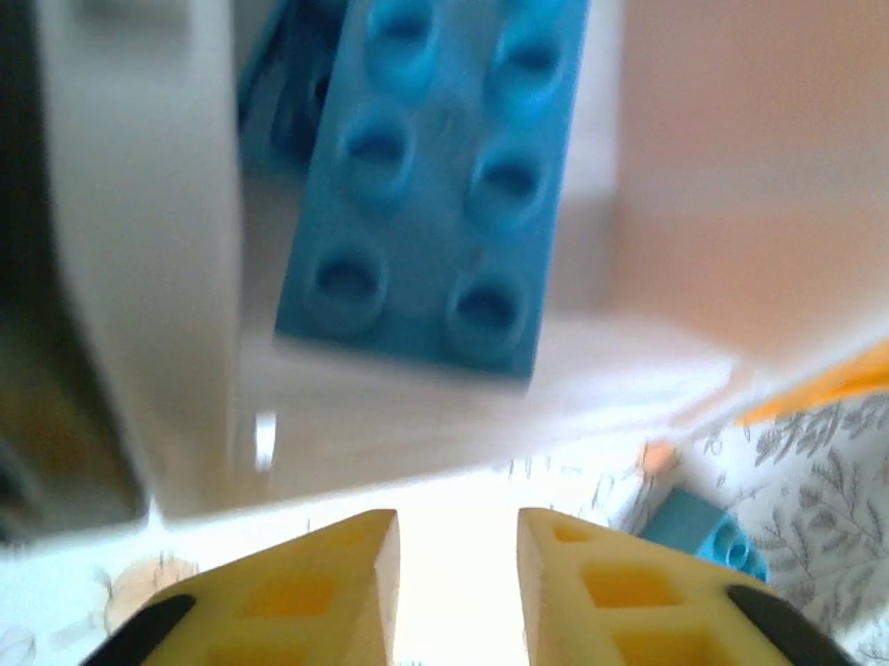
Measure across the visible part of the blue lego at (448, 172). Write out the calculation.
True size: about 3.0 cm
Edges: (316, 151), (558, 190)
Size in the image = sqrt((558 - 316)^2 + (190 - 151)^2) = 245 px
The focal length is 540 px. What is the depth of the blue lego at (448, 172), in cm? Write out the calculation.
Distance = focal length * true size / size in the image = 540 * 3.0 / 245 = 6.6 cm
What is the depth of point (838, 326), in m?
0.093
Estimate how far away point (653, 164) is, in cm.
13.5
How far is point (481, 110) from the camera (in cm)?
6.8
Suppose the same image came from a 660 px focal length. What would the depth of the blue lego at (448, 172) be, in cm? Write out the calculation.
Distance = focal length * true size / size in the image = 660 * 3.0 / 245 = 8.1 cm
